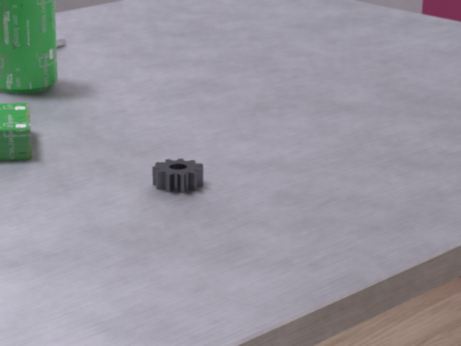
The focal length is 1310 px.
**I'd like the distance from the camera to the spot at pixel [192, 187]. I need it in feet. Tell me briefly.**
3.7 ft from the camera.

**What's the camera depth reading for the gear @ [178, 175]? I need it in feet. Answer in a sentence.**
It's roughly 3.7 ft from the lens.

**How far does the spot at pixel [235, 140] lie from the point of view of this shot? I need it in feet. Answer in a sentence.**
The depth is 4.1 ft.

**Any idea how far the spot at pixel [192, 187] is from the spot at pixel [22, 89]? I need it in feet. Answer in a sentence.**
It's about 1.1 ft.

